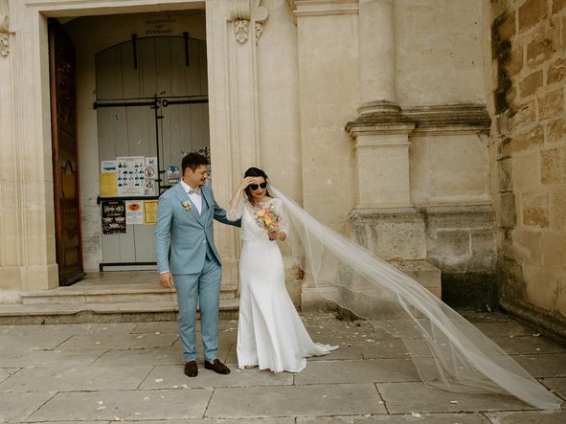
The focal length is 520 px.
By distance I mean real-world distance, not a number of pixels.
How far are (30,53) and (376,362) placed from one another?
594 cm

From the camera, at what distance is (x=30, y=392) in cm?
407

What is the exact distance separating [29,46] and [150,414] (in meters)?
5.54

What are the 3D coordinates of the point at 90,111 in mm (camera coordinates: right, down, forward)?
(-3331, -1740, 8978)

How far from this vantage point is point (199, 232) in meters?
4.52

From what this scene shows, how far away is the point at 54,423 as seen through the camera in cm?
348

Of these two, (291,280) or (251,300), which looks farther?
(291,280)

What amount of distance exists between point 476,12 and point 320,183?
2.93 meters

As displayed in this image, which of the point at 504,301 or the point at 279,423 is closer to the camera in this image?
the point at 279,423

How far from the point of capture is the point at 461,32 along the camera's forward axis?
6.64 metres

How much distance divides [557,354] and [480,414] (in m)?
1.73

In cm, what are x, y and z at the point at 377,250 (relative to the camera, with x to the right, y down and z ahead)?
(112, 45, 616)

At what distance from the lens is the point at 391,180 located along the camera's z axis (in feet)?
20.8

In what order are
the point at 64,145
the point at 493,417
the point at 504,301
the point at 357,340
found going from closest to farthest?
the point at 493,417, the point at 357,340, the point at 504,301, the point at 64,145

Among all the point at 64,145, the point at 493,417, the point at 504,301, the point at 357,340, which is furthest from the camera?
the point at 64,145

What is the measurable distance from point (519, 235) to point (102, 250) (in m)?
6.59

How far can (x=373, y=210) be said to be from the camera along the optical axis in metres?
6.30

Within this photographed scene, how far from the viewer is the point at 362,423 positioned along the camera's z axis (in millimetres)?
3364

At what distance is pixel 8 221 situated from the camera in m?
6.90

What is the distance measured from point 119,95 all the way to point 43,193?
2769mm

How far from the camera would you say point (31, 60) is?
22.8ft

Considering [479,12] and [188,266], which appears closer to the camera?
[188,266]

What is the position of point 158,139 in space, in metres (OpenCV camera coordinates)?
(-2.16, -1.26, 9.02)
